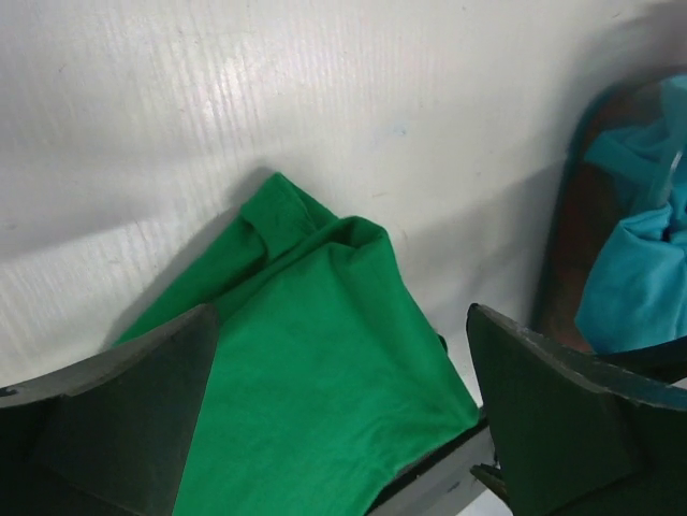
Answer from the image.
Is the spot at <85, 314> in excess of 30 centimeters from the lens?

nope

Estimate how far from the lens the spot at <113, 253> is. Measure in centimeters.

17.6

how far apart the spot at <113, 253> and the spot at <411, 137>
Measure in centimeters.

16.5

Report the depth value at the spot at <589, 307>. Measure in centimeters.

31.0

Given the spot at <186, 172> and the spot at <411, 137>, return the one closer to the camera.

spot at <186, 172>

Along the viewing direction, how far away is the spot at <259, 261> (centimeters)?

19.8

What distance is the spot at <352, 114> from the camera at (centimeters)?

21.3

